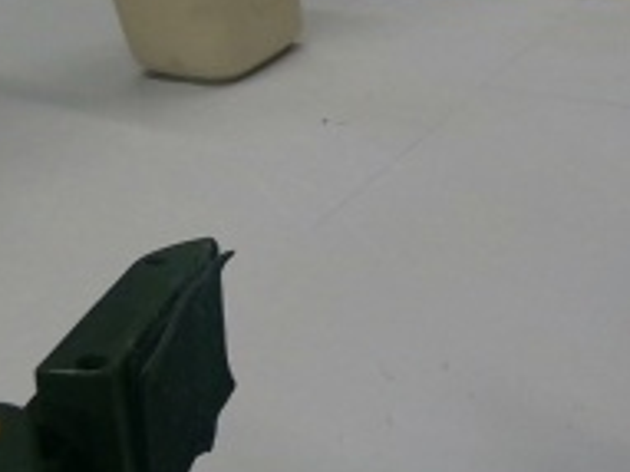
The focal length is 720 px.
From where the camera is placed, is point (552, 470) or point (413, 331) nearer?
point (552, 470)

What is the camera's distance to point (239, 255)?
0.825 ft

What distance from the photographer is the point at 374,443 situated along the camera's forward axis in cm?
17.4

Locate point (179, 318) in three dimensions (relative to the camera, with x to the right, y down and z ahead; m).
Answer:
(-0.015, 0.009, 0.082)

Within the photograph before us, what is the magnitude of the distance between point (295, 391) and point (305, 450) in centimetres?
2.0

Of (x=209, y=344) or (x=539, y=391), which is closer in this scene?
(x=209, y=344)

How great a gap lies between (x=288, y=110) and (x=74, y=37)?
22.3 centimetres

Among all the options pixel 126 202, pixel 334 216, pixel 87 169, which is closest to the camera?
pixel 334 216

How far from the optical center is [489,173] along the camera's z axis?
0.889ft

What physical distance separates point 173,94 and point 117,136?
0.05 metres

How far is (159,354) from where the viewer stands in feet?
0.25

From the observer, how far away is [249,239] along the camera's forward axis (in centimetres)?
26.0

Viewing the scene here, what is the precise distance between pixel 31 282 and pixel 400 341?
13.6cm

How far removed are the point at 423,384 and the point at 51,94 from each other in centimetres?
31.1

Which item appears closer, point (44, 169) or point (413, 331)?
point (413, 331)

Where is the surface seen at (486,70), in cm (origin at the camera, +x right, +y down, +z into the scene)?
(8.6, -8.2, 35.4)

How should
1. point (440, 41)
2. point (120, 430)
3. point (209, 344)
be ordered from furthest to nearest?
point (440, 41) > point (209, 344) > point (120, 430)

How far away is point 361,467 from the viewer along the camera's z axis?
0.17m

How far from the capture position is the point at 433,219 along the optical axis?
0.25 metres

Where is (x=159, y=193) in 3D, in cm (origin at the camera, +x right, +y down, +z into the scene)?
(-6.2, -1.7, 29.8)

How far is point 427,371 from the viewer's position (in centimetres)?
19.1

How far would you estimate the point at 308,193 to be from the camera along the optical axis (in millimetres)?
280
